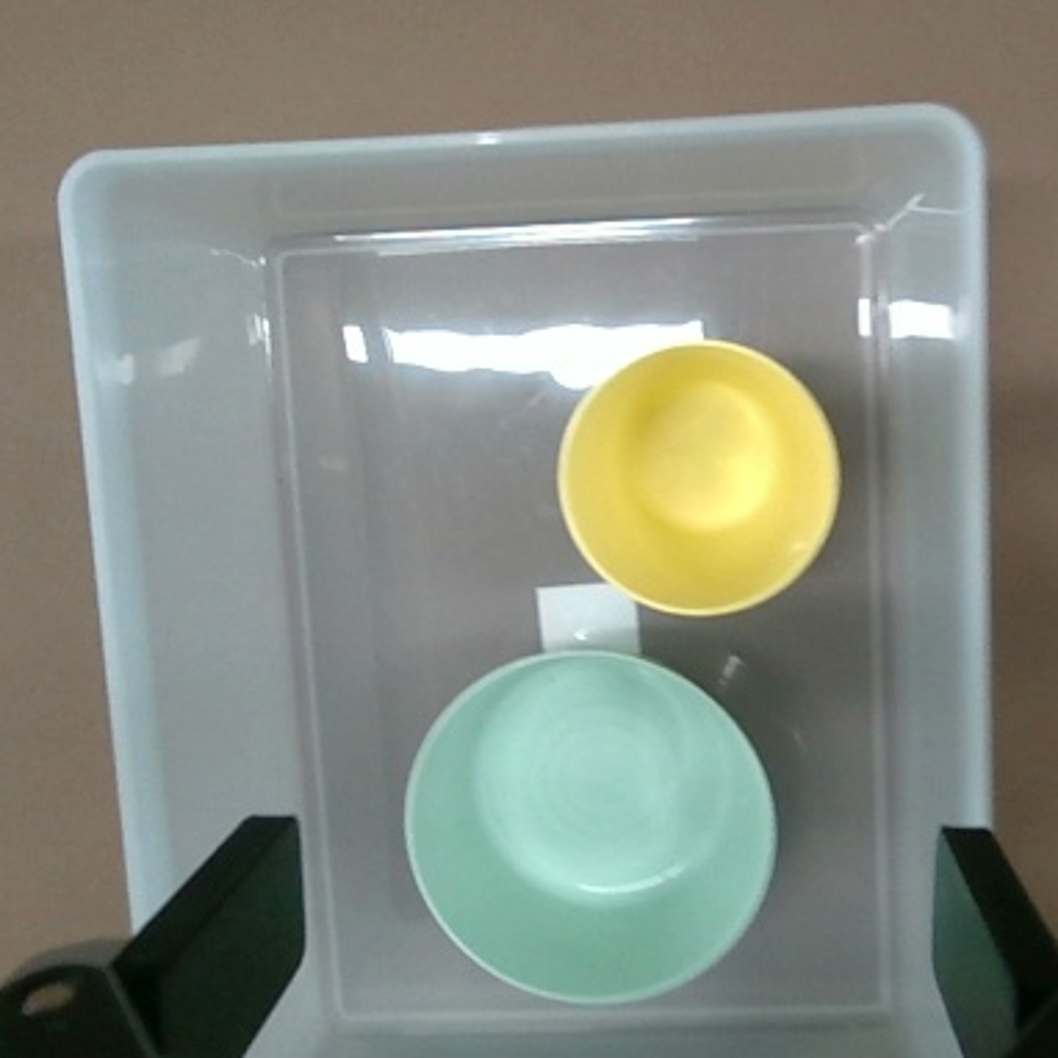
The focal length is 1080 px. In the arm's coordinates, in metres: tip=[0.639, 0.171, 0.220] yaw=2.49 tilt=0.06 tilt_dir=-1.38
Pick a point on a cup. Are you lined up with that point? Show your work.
Cup: at (702, 477)
Spot straight below the gripper: (689, 619)
Error right in the picture ≈ 0.006 m
Error up in the picture ≈ 0.051 m
Picture right, in the arm's axes = (cos(yaw), sin(yaw)) = (cos(2.49), sin(2.49)) = (-0.795, 0.606)
Picture up, in the arm's axes = (-sin(yaw), cos(yaw)) = (-0.606, -0.795)
Move = error right * picture right + error up * picture up = 0.006 * (-0.795, 0.606) + 0.051 * (-0.606, -0.795) = (-0.036, -0.037) m
Target = tip + move = (0.639, 0.171) + (-0.036, -0.037) = (0.603, 0.134) m
Distance to move = sqrt((-0.036)^2 + (-0.037)^2) = 0.052 m
Lined up (within 0.02 m)? 0.052 >= 0.02, so no
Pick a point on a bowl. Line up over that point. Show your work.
Bowl: at (591, 826)
Spot straight below the gripper: (689, 619)
Error right in the picture ≈ -0.037 m
Error up in the picture ≈ -0.077 m
Picture right, in the arm's axes = (cos(yaw), sin(yaw)) = (cos(2.49), sin(2.49)) = (-0.795, 0.606)
Picture up, in the arm's axes = (-sin(yaw), cos(yaw)) = (-0.606, -0.795)
Move = error right * picture right + error up * picture up = -0.037 * (-0.795, 0.606) + (-0.077) * (-0.606, -0.795) = (0.076, 0.039) m
Target = tip + move = (0.639, 0.171) + (0.076, 0.039) = (0.715, 0.210) m
Distance to move = sqrt(0.076^2 + 0.039^2) = 0.085 m
Lined up to begin with (within 0.02 m)? 0.085 >= 0.02, so no
